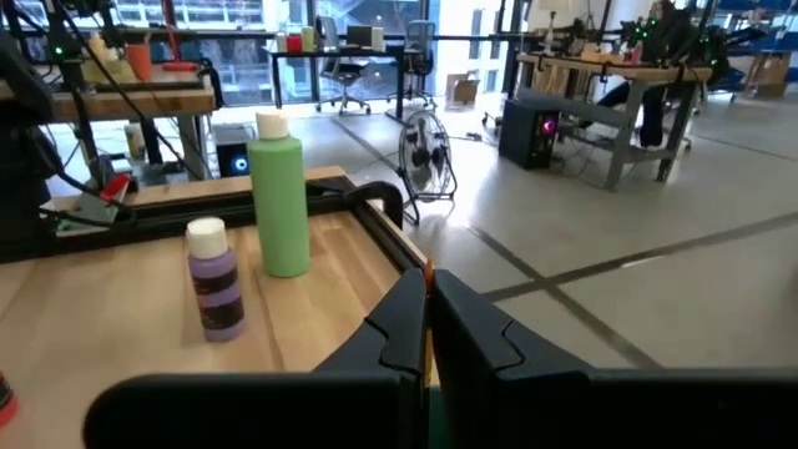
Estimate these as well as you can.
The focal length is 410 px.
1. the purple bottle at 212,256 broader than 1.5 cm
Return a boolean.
True
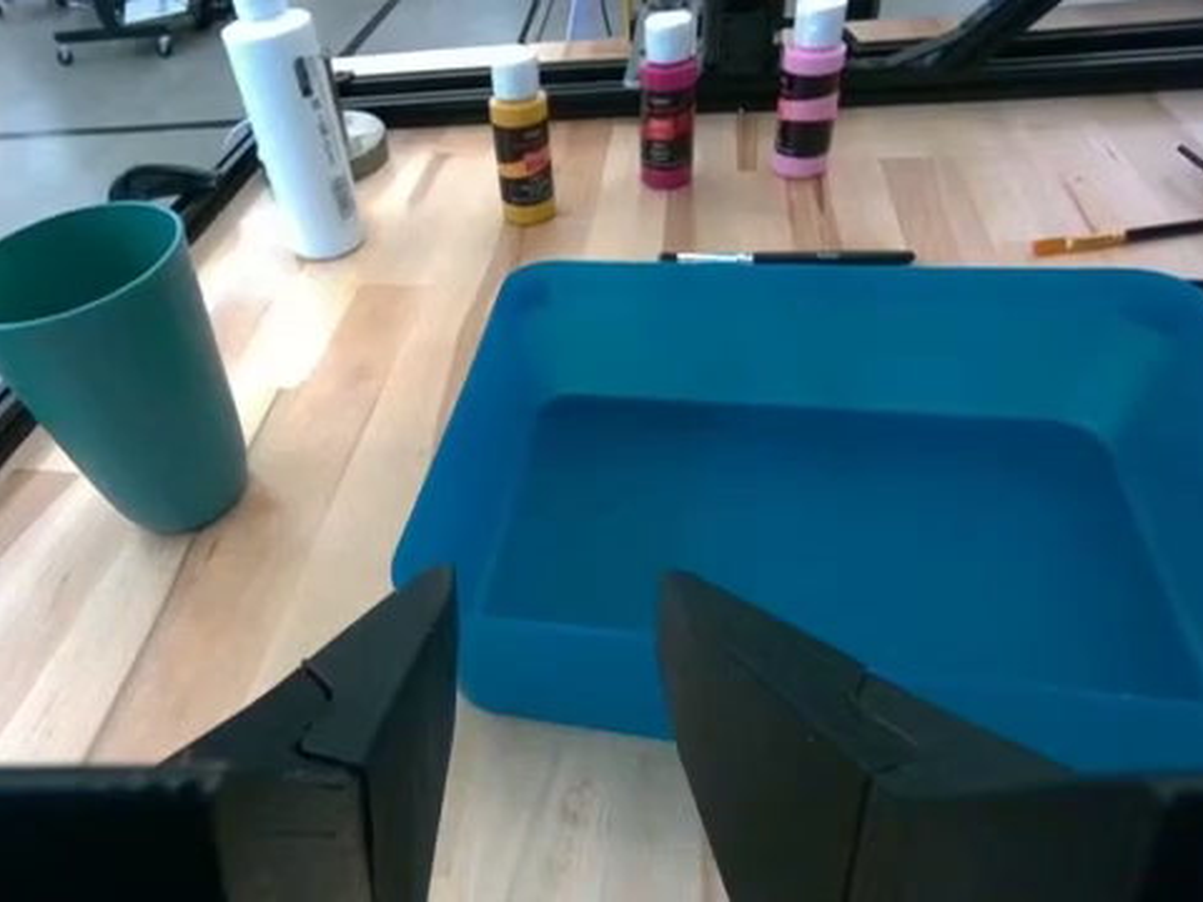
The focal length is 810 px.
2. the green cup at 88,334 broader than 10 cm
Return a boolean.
False
